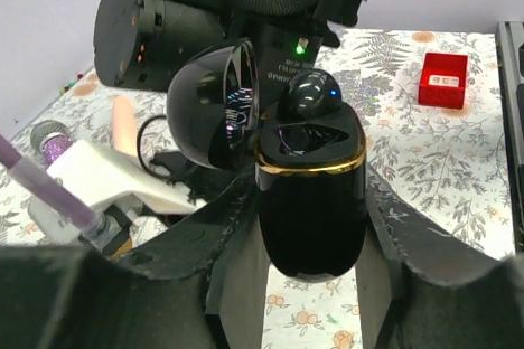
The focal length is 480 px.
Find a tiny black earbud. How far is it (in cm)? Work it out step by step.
Pixel: (310, 100)
Edges: (283, 94), (340, 94)
Apparent span = 340 − 283 = 57 px
True span ≈ 1.2 cm
Depth = focal length × true span / apparent span = 480 × 1.2 / 57 = 10.1 cm
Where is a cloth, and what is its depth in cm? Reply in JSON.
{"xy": [436, 147], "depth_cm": 62.6}
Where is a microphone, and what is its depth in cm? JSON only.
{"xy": [49, 138], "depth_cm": 64.1}
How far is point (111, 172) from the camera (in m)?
0.238
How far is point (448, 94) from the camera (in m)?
0.679
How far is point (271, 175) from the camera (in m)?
0.090
